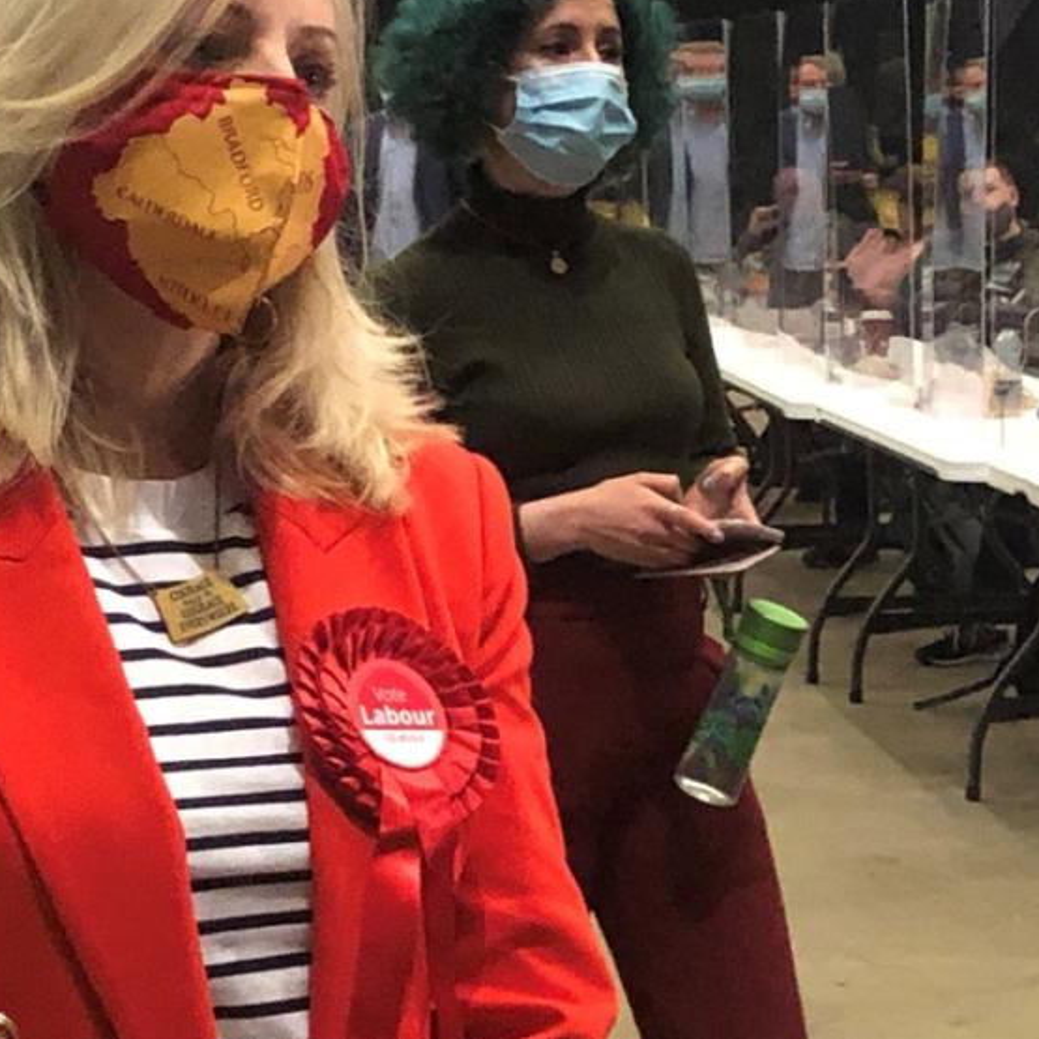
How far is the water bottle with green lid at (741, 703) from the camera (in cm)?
230.1
